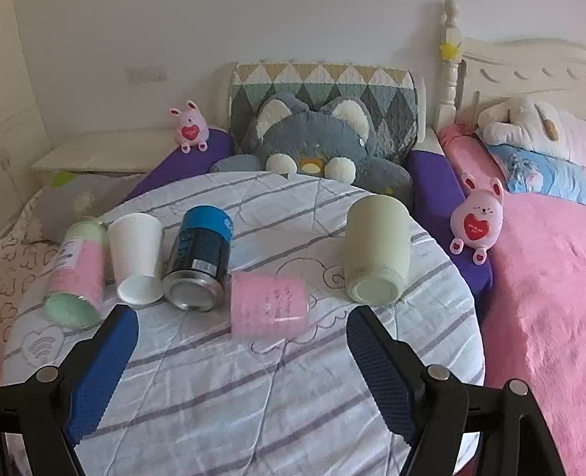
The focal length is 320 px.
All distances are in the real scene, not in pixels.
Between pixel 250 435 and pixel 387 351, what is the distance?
0.612ft

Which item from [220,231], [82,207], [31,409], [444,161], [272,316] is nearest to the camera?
[31,409]

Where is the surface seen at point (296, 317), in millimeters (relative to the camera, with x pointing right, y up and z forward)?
(4, -67, 264)

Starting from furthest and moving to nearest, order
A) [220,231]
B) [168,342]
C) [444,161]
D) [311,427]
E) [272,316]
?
[444,161] → [220,231] → [168,342] → [272,316] → [311,427]

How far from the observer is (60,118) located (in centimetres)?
143.0

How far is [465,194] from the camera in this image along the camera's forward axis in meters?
0.775

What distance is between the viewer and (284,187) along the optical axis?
19.50 inches

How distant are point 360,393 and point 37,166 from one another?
1755 millimetres

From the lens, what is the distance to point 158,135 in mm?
1336

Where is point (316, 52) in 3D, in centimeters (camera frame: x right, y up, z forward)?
(11.4, 69.8, 105.6)

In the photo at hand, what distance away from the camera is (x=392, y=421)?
3.01 inches

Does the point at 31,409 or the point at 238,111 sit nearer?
the point at 31,409

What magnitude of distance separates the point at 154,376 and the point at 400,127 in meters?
0.991

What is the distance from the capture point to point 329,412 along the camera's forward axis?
232mm

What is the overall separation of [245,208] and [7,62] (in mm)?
1926

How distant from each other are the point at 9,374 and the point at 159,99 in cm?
138.2

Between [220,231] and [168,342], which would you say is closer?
[168,342]

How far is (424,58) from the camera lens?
0.980 metres

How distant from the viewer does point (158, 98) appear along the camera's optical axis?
50.56 inches

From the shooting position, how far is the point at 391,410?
7.9cm

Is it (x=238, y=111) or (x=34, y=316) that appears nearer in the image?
(x=34, y=316)

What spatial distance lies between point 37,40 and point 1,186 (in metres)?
0.910

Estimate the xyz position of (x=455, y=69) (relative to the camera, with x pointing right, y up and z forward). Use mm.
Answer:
(622, 595, 929)
